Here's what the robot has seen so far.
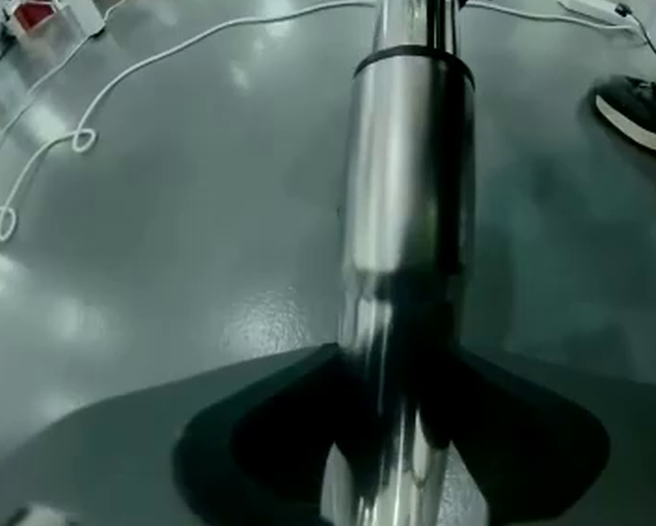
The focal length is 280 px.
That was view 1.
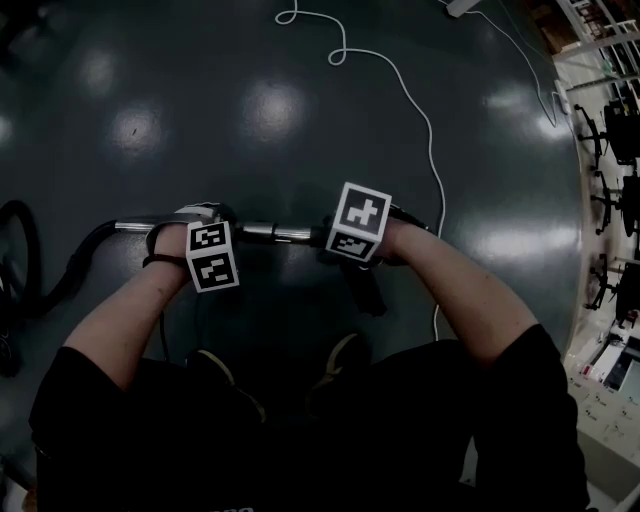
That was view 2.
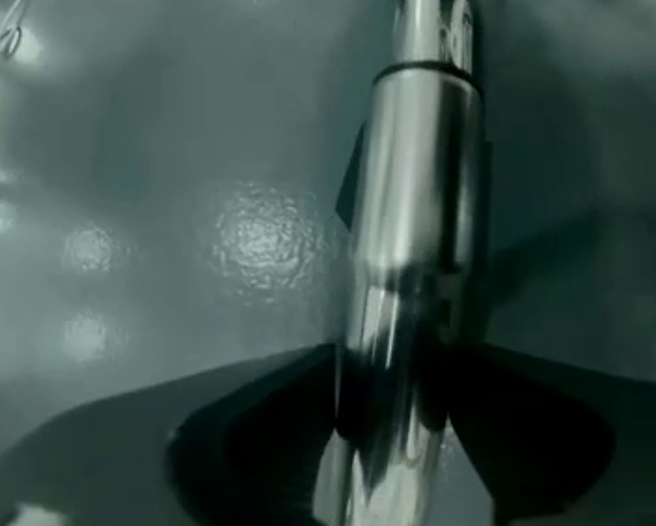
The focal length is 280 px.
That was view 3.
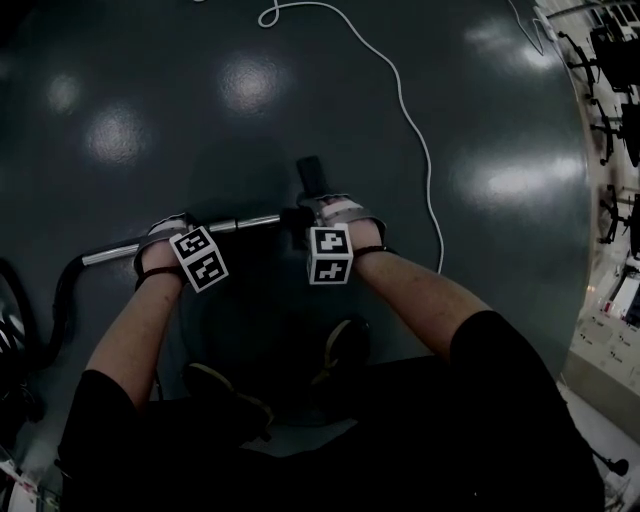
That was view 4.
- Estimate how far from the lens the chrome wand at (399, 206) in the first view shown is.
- 82 mm or so.
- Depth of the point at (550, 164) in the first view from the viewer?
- I'd estimate 250 mm.
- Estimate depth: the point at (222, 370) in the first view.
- Maybe 252 mm.
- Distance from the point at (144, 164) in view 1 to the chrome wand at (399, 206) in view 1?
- Around 407 mm.
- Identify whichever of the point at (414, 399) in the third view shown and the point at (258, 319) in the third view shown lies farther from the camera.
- The point at (258, 319) in the third view shown is the more distant one.
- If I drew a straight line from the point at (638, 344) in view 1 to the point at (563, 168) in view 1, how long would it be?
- That's roughly 216 mm.
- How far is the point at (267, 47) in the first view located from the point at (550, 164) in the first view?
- Around 484 mm, point to point.
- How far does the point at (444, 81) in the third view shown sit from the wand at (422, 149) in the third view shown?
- Approximately 27 mm.
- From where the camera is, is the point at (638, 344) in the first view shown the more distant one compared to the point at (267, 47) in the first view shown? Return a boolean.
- False
